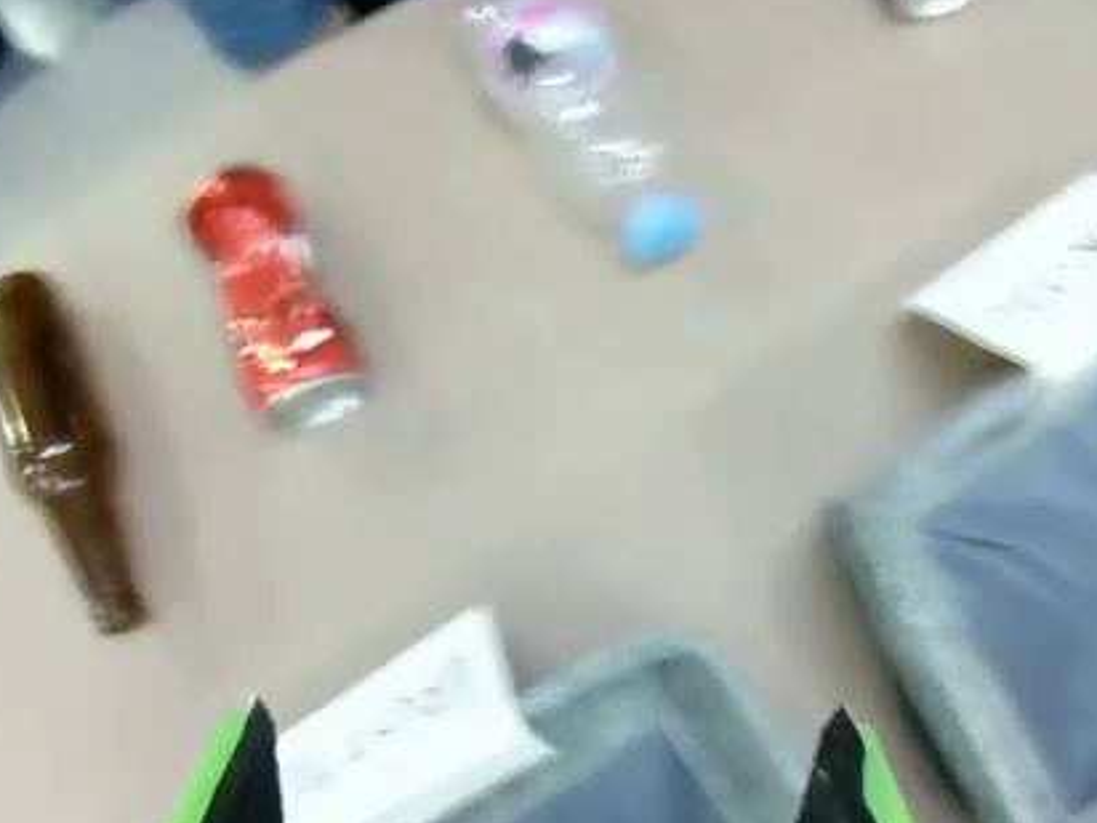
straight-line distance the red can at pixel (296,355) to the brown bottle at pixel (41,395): 134 mm.
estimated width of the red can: 44 mm.
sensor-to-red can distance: 419 mm.
